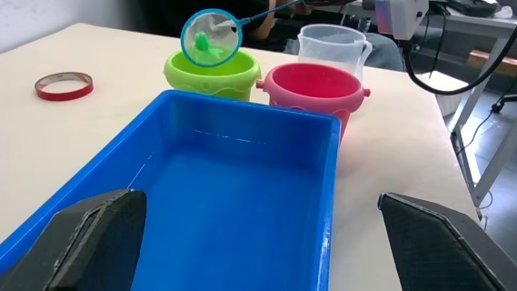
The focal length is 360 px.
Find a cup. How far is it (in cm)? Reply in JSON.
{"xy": [331, 45], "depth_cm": 47.5}
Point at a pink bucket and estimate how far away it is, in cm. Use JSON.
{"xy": [313, 86], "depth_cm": 48.0}
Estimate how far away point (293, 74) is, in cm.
47.2
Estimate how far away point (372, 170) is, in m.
0.437
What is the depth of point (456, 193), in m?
0.409
